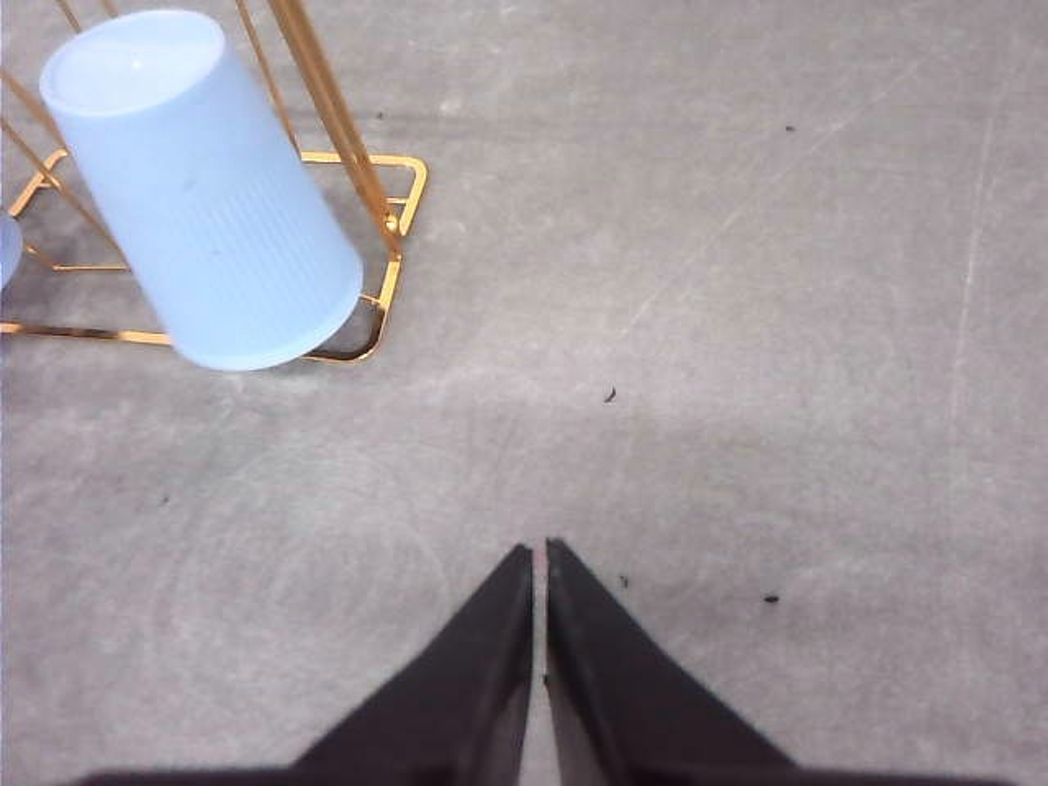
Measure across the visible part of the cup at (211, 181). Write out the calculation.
Physical size: about 6.7 cm
Edge pixels: (114, 237), (287, 139)
Size in pixels = sqrt((287 - 114)^2 + (237 - 139)^2) = 199 px
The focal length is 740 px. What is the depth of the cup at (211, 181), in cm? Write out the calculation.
Depth = focal length * physical size / size in pixels = 740 * 6.7 / 199 = 24.9 cm
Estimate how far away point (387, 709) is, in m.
0.07
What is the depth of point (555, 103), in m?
0.41
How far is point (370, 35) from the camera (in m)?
0.47
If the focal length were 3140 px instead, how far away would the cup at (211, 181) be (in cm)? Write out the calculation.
Depth = focal length * physical size / size in pixels = 3140 * 6.7 / 199 = 105.7 cm
